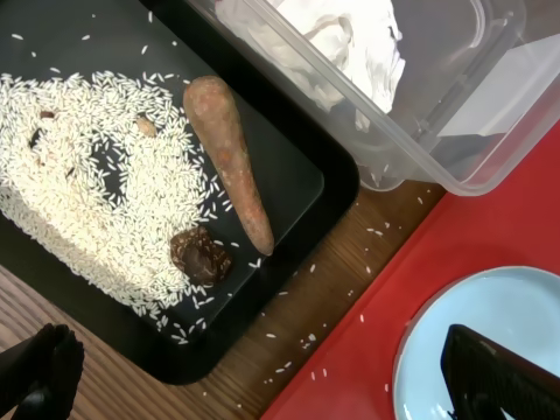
Tell me how far into the scene the spot at (146, 249) sits, measured from the camera. Use centimeters.
25.9 cm, roughly.
The spot at (541, 265) further away than the spot at (154, 338)? (yes/no)
yes
Determine the distance from the spot at (541, 265) to the spot at (5, 142). Use centimeters.
Best guess: 41.8 cm.
Estimate depth: the spot at (377, 253). Use centimeters.
It's about 29.7 cm away.
What's the depth to the spot at (478, 296)? Use centimeters.
31.1 cm or so.
depth of the spot at (86, 316)
Use centimeters.
Around 22.9 cm.
Depth of the spot at (5, 142) from the viewer? Use centimeters.
I'd estimate 23.7 cm.
